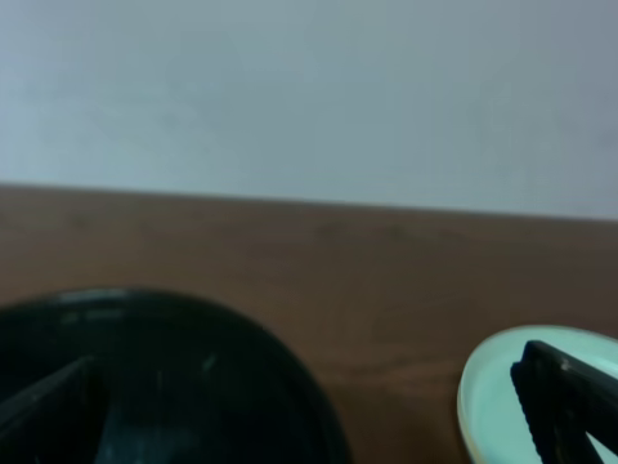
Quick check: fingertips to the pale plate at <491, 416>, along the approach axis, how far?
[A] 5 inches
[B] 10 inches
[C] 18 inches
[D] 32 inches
A
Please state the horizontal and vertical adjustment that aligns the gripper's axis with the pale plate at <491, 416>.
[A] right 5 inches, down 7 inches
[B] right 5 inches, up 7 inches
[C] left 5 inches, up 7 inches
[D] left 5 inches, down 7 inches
A
